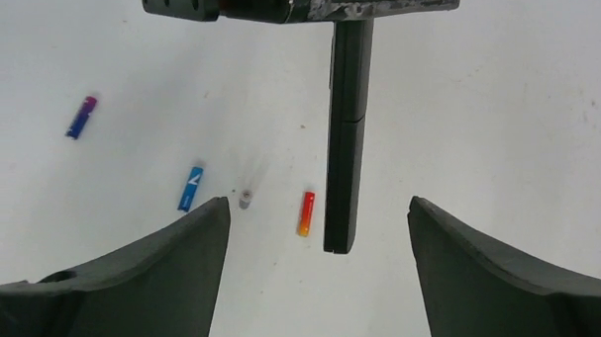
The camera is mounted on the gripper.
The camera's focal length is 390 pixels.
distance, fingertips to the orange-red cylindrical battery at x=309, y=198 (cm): 23.2
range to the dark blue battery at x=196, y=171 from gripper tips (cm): 24.5
